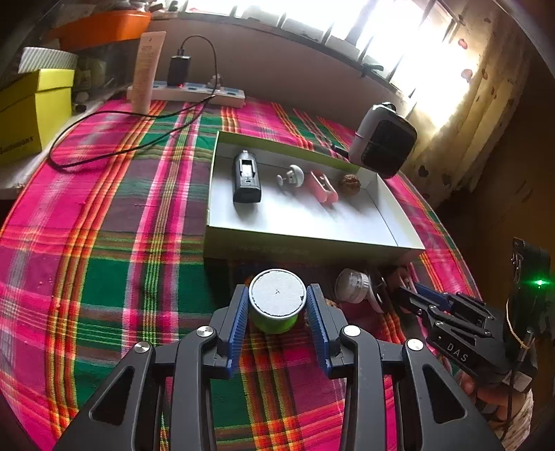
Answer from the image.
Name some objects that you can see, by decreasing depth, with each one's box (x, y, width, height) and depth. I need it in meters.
- white power strip: [127, 81, 118, 27]; 0.325 m
- black plastic device: [348, 102, 69, 76]; 0.319 m
- black plastic device: [167, 55, 24, 32]; 0.297 m
- shallow cardboard box: [204, 131, 220, 134]; 0.260 m
- white plastic knob: [276, 164, 28, 23]; 0.233 m
- black plastic device: [232, 150, 30, 53]; 0.190 m

